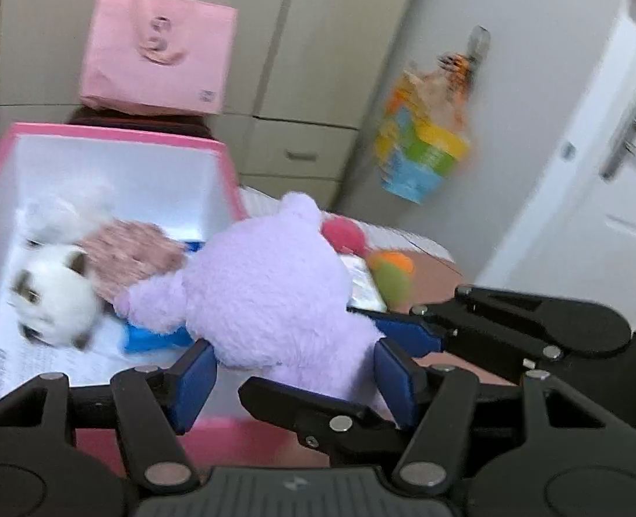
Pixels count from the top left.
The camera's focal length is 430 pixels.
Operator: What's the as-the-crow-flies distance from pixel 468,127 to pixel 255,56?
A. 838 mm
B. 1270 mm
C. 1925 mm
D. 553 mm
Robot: D
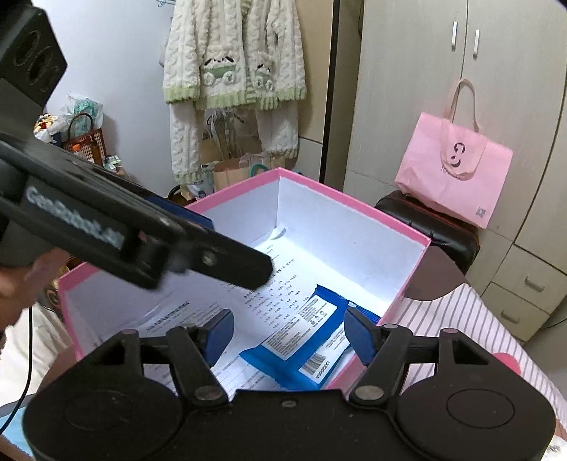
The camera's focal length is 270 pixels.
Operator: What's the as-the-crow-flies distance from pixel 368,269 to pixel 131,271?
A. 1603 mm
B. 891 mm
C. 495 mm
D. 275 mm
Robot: D
